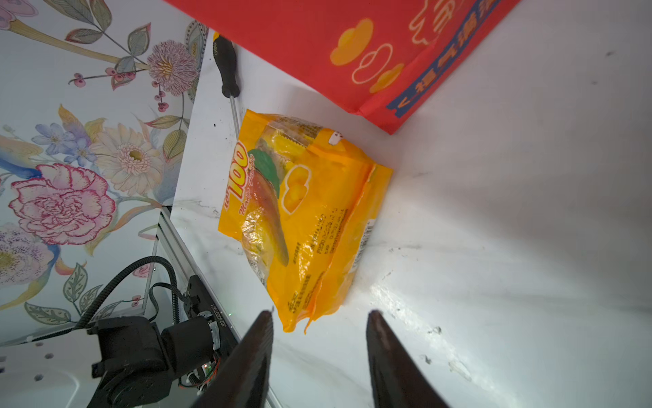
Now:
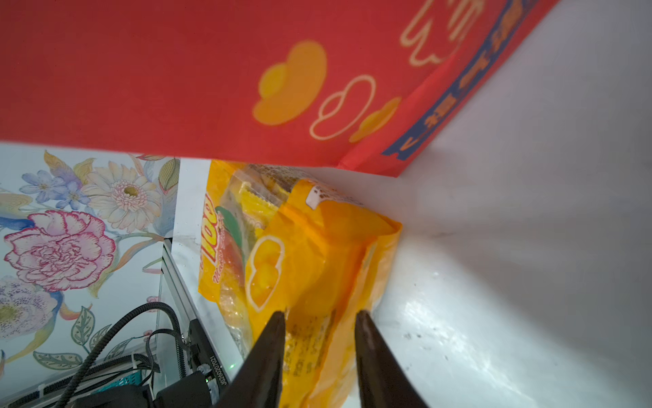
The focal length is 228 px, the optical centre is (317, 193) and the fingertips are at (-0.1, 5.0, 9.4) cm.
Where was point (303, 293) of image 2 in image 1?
[327, 196]
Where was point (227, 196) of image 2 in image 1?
[259, 143]
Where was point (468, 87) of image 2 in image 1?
[443, 68]
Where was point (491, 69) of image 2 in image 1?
[459, 59]
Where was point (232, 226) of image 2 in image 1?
[263, 164]
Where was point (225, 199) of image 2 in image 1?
[258, 145]
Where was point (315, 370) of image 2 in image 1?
[330, 253]
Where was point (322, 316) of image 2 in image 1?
[340, 210]
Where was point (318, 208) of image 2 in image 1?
[339, 143]
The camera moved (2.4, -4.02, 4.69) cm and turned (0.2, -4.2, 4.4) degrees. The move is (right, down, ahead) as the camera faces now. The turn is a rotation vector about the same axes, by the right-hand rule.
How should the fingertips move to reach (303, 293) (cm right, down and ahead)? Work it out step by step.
Match in image 1: (327, 196)
Lens distortion: small
Without the rotation = (327, 196) rotated by (-0.2, 4.2, -4.4) degrees = (344, 195)
Disparity in y = 195 - 293 = -98 px
Pixels from centre = 195 - 193 = 2 px
Depth = (focal length * move down - pixels from centre * move ahead) / disparity = (228 * (-4.02) - 2 * 4.69) / (-98) = (-916.56 - 9.38) / (-98) = -925.94 / (-98) = 9.4 cm
Right of the camera ≈ -0.6 cm
Down from the camera ≈ 3.9 cm
Offset = (right, down, depth) - fingertips = (-0.6, 3.9, 9.4) - (-0.1, 5.0, 9.4) = (-0.5, -1.1, 0.0) cm
Between the fingers? maybe
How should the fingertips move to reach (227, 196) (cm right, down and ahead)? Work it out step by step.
Match in image 1: (259, 143)
Lens distortion: small, but non-square pixels can throw off triangulation
Depth ≈ 15.6 cm
Right of the camera = (x - centre x) * depth / focal length = (227 - 317) * 15.6 / 228 = -6.2 cm
Down from the camera = (y - centre y) * depth / focal length = (196 - 193) * 15.6 / 228 = 0.2 cm
Offset = (right, down, depth) - fingertips = (-6.2, 0.2, 15.6) - (-0.1, 5.0, 9.4) = (-6.1, -4.8, 6.2) cm
Between the fingers? no
